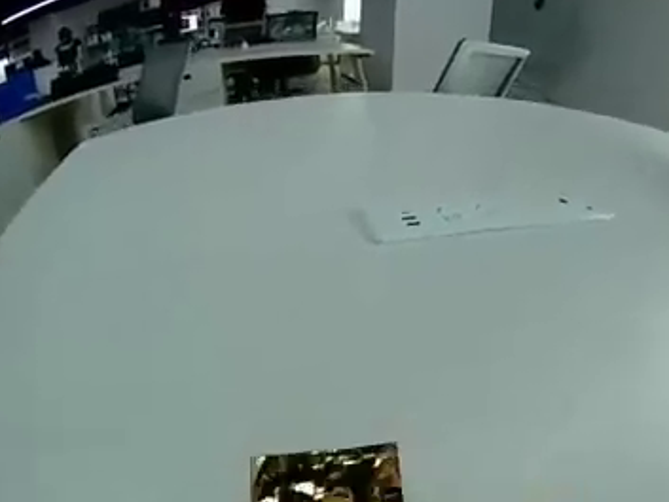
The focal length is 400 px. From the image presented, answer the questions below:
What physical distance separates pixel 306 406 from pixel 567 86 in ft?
10.28

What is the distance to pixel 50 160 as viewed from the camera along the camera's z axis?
6.282 ft

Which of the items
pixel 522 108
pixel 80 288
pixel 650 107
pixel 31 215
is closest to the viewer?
pixel 80 288

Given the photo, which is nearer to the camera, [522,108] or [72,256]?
[72,256]

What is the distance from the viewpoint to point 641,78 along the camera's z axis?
1811 mm

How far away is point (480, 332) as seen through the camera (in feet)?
0.78

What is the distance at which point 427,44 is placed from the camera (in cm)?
238.6

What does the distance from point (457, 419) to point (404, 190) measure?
270 millimetres

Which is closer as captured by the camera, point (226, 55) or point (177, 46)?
point (177, 46)

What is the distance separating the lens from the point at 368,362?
0.22 meters

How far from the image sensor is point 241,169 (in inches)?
18.67

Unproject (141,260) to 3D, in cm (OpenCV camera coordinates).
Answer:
(-16.8, 0.2, 32.1)

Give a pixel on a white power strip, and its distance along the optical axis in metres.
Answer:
[488, 216], 0.364 metres

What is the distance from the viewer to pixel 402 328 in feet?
0.80

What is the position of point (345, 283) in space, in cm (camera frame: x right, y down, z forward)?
(0.8, 2.3, 28.3)

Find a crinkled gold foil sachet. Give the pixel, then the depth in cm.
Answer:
(325, 482), 12.8 cm

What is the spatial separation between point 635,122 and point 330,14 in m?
4.30

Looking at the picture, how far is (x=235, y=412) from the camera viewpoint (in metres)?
0.19

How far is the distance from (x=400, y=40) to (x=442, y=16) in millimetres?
359
